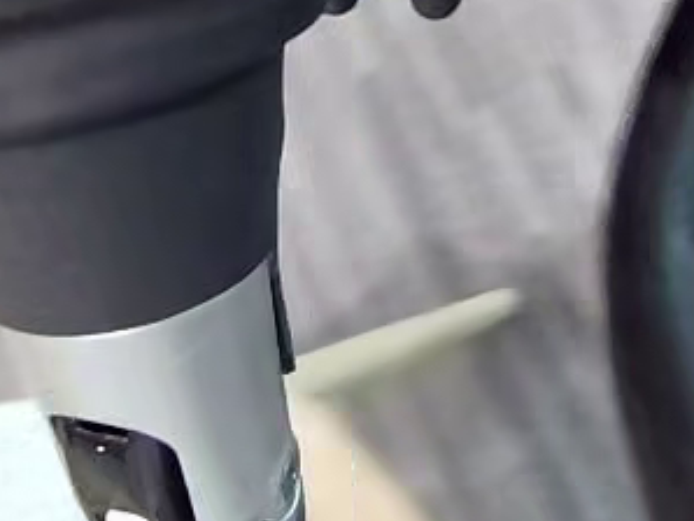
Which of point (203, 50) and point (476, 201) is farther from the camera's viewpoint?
point (476, 201)

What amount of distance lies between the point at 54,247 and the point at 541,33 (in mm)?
624

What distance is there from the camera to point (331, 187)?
0.69m

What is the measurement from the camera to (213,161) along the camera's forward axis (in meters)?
0.06

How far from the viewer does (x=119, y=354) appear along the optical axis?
0.07m

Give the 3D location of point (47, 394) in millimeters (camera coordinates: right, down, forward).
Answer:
(-30, 13, 71)

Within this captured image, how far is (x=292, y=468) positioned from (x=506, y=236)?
566mm

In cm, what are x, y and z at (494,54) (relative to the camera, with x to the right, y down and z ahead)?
(13.5, -18.8, 63.2)

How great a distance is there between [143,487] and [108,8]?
0.163ft

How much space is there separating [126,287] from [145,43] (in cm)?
2.3

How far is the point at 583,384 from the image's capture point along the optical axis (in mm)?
602

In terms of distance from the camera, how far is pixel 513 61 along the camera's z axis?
626 mm

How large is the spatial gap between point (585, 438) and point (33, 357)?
0.60m

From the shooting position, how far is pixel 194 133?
0.190ft

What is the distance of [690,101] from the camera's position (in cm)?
15.2

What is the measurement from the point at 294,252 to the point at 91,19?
2.172 ft

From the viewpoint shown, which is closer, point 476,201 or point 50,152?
point 50,152

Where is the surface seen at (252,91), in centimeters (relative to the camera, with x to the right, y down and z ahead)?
(-0.8, -1.5, 6.2)

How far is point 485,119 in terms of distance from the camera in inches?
25.09

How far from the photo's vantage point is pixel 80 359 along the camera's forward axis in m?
0.07
